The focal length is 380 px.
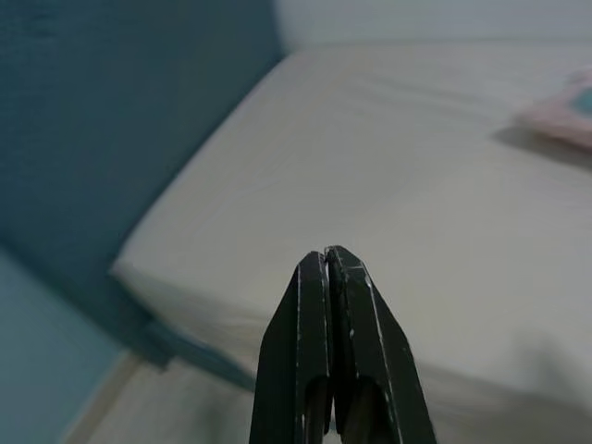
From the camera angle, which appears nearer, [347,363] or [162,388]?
[347,363]

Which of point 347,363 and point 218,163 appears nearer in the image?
point 347,363

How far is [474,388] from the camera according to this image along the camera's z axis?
407mm

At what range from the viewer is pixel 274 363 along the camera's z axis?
2.82 inches

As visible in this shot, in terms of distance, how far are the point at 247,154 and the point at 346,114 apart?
22.5 cm

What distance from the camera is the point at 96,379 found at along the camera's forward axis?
0.832 metres

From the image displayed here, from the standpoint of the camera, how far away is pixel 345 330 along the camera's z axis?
0.242 ft

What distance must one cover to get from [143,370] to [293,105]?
2.334ft

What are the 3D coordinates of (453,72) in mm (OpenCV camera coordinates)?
(338, -328, 827)

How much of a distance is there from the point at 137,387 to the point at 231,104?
692 millimetres

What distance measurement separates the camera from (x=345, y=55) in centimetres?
94.8

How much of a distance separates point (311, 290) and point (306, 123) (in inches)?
29.19

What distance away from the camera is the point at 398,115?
2.531 feet

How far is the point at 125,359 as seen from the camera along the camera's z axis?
2.899 feet

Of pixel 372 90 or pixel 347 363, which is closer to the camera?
pixel 347 363

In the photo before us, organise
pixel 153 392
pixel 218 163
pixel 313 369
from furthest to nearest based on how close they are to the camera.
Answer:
pixel 153 392, pixel 218 163, pixel 313 369

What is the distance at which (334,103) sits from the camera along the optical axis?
0.818 metres

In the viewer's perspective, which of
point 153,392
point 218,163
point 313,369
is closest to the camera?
point 313,369

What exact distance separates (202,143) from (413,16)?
0.592 m

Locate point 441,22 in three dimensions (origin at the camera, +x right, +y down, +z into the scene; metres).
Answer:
(0.338, -0.475, 0.896)

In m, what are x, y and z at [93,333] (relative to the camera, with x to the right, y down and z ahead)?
(-0.441, 0.240, 0.796)

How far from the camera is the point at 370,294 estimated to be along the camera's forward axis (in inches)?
3.14

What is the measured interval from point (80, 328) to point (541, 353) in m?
0.807
